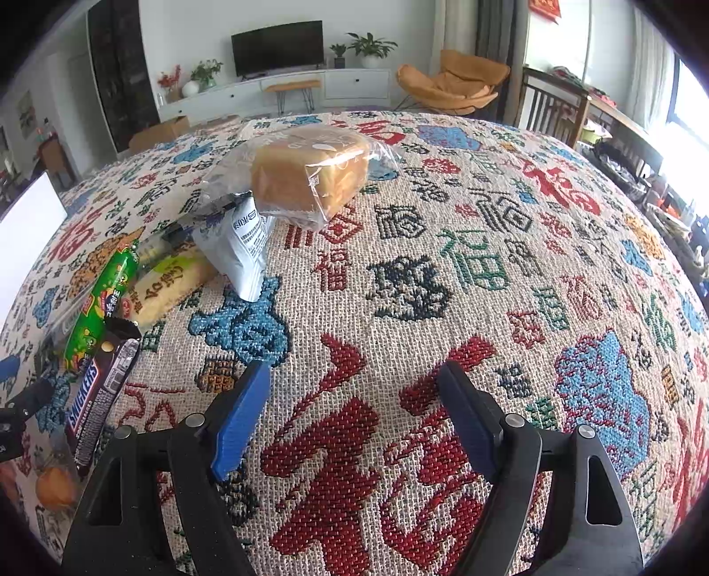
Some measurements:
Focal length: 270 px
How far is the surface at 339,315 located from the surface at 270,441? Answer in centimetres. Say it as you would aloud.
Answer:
Seven centimetres
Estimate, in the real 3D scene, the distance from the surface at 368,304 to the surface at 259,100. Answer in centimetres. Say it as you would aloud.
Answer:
Two hundred seventy-four centimetres
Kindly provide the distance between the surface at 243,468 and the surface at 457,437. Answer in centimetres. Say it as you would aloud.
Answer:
Nine centimetres
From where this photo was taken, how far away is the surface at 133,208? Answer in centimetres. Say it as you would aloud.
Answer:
Twenty-three centimetres
